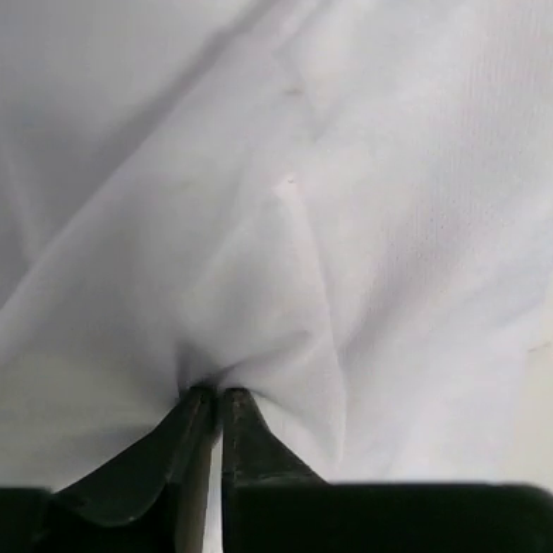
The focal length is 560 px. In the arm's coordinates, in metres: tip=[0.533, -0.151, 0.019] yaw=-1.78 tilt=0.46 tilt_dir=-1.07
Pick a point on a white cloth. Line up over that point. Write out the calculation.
White cloth: pixel (291, 203)
Spot straight below the gripper: (215, 392)
Error right in the image ≈ 0.020 m
Error up in the image ≈ 0.050 m
Image right, in the arm's axes = (cos(yaw), sin(yaw)) = (cos(-1.78), sin(-1.78)) = (-0.208, -0.978)
Image up, in the arm's axes = (-sin(yaw), cos(yaw)) = (0.978, -0.208)
Move = error right × image right + error up × image up = 0.020 × (-0.208, -0.978) + 0.050 × (0.978, -0.208) = (0.045, -0.030) m
Goal = tip + move = (0.533, -0.151) + (0.045, -0.030) = (0.578, -0.181) m
Distance to move = √(0.045² + (-0.030)²) = 0.054 m
Already lined up (within 0.02 m)? 0.054 ≥ 0.02, so no
